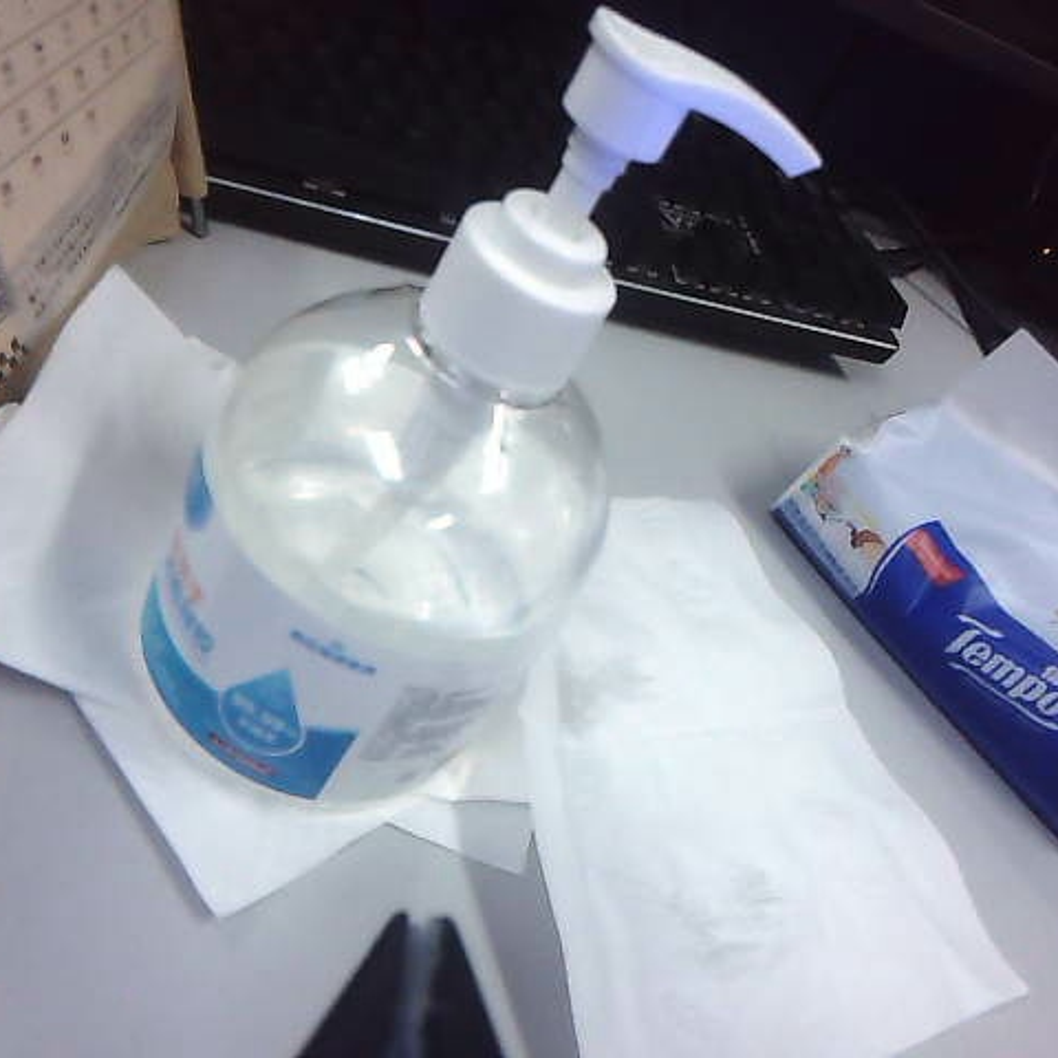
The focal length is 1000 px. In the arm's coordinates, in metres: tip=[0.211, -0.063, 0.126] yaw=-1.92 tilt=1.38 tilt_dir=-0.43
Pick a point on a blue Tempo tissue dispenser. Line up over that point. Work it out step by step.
Blue Tempo tissue dispenser: pixel (1017, 642)
Where the gripper would land: below the image
Error right in the image: about 0.220 m
Error up in the image: about 0.187 m
Image right, in the arm's axes = (cos(yaw), sin(yaw)) = (cos(-1.92), sin(-1.92)) = (-0.342, -0.940)
Image up, in the arm's axes = (-sin(yaw), cos(yaw)) = (0.940, -0.342)
Move = error right * image right + error up * image up = 0.220 * (-0.342, -0.940) + 0.187 * (0.940, -0.342) = (0.101, -0.271) m
New position = tip + move = (0.211, -0.063) + (0.101, -0.271) = (0.312, -0.334) m
Distance to move = sqrt(0.101^2 + (-0.271)^2) = 0.289 m
Lined up already (within 0.02 m)? 0.289 >= 0.02, so no
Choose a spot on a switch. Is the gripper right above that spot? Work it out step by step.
Switch: pixel (677, 102)
Where the gripper would land: below the image
Error right in the image: about 0.013 m
Error up in the image: about 0.109 m
Image right, in the arm's axes = (cos(yaw), sin(yaw)) = (cos(-1.92), sin(-1.92)) = (-0.342, -0.940)
Image up, in the arm's axes = (-sin(yaw), cos(yaw)) = (0.940, -0.342)
Move = error right * image right + error up * image up = 0.013 * (-0.342, -0.940) + 0.109 * (0.940, -0.342) = (0.098, -0.049) m
New position = tip + move = (0.211, -0.063) + (0.098, -0.049) = (0.309, -0.112) m
Distance to move = sqrt(0.098^2 + (-0.049)^2) = 0.110 m
Lined up (within 0.02 m)? 0.110 >= 0.02, so no
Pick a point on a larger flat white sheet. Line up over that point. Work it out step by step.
Larger flat white sheet: pixel (746, 860)
Where the gripper would land: below the image
Error right in the image: about 0.124 m
Error up in the image: about 0.103 m
Image right, in the arm's axes = (cos(yaw), sin(yaw)) = (cos(-1.92), sin(-1.92)) = (-0.342, -0.940)
Image up, in the arm's axes = (-sin(yaw), cos(yaw)) = (0.940, -0.342)
Move = error right * image right + error up * image up = 0.124 * (-0.342, -0.940) + 0.103 * (0.940, -0.342) = (0.054, -0.152) m
New position = tip + move = (0.211, -0.063) + (0.054, -0.152) = (0.265, -0.215) m
Distance to move = sqrt(0.054^2 + (-0.152)^2) = 0.161 m
Lined up already (within 0.02 m)? 0.161 >= 0.02, so no
